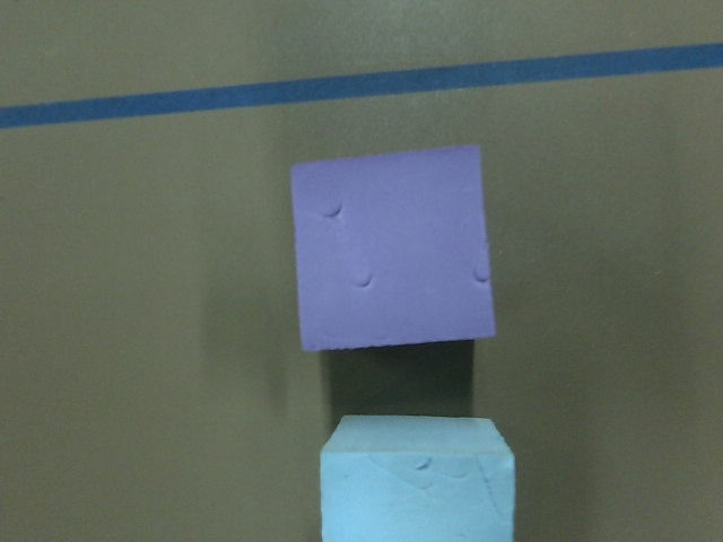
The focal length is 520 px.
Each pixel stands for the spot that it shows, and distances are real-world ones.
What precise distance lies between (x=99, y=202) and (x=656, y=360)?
23.6 centimetres

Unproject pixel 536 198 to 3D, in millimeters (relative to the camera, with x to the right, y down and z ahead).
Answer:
(70, -28, 210)

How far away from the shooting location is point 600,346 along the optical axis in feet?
0.675

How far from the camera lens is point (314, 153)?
21.4 centimetres

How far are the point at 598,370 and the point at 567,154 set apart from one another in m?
0.087

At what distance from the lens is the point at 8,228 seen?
224 millimetres

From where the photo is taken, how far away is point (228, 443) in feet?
0.693

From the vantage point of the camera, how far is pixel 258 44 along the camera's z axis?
0.219 meters

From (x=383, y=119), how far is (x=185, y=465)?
6.43 inches

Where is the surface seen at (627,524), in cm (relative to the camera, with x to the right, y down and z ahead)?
(10.4, 10.0, 20.2)

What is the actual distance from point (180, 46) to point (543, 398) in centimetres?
20.9

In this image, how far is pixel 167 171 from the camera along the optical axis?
218 mm

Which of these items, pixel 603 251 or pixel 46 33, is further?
pixel 46 33

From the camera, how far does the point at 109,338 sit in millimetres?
218

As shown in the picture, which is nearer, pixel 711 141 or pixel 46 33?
pixel 711 141

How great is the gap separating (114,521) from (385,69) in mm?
218

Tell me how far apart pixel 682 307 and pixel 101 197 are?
0.792 feet

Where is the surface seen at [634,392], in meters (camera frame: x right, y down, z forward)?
(0.107, 0.048, 0.204)

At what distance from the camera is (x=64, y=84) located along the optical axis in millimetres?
226

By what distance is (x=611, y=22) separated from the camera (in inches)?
8.20
